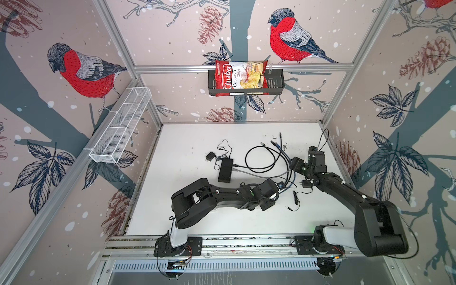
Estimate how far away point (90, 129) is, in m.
0.704
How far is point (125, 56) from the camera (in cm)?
88.9
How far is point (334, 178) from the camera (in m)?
0.618
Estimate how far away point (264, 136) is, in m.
1.169
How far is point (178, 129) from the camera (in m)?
1.227
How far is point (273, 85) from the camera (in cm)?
97.2
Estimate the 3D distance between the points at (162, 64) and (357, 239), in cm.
111.1
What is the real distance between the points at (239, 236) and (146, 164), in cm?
70.8
